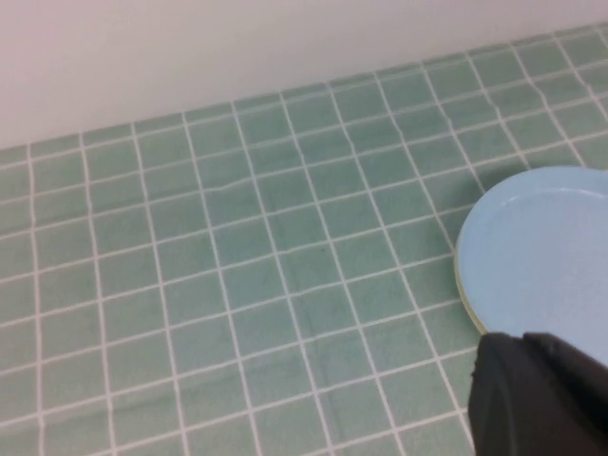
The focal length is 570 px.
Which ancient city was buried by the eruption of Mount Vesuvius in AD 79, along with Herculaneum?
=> Pompeii was buried by the eruption.
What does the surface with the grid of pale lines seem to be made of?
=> ceramic tiles
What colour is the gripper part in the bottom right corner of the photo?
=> The gripper part is black.
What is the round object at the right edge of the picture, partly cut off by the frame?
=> a plate
Checking: how far is the blue plate at 541,247 from my camera right now? I need it in mm.
=> The blue plate at 541,247 sits about 504 mm away.
What's the camera depth reading for the point at 73,161? I need it in mm.
=> Approximately 581 mm.
Which of the point at 369,72 or the point at 496,209 is the shorter distance from the camera?
=> The point at 496,209 is closest.
